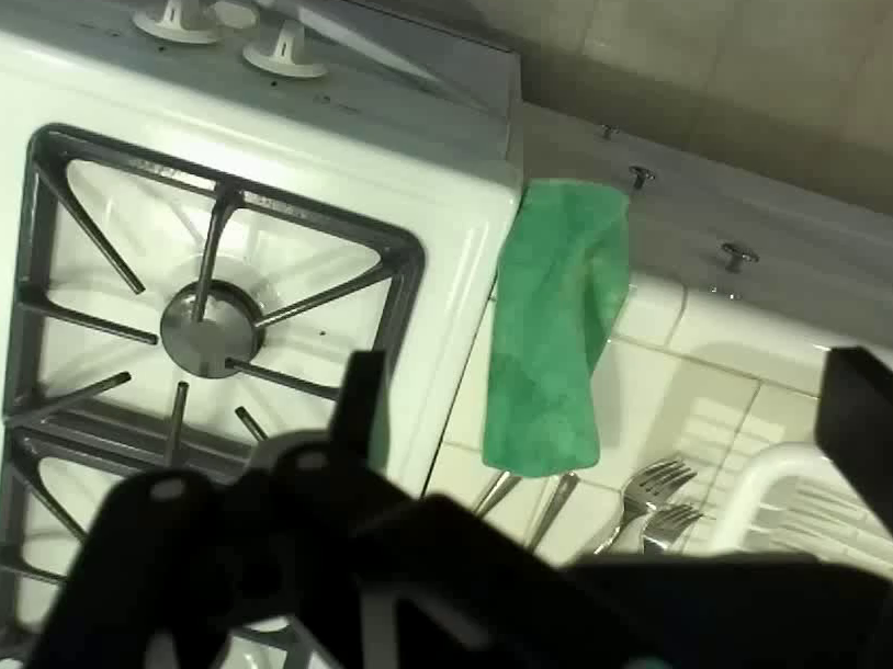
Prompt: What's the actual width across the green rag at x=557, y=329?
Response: That'd be about 7.7 centimeters.

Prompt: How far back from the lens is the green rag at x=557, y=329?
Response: Approximately 50.5 centimeters.

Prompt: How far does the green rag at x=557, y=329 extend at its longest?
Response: I'd put the green rag at x=557, y=329 at 19.9 centimeters.

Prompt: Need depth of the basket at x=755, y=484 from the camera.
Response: 43.8 centimeters, roughly.

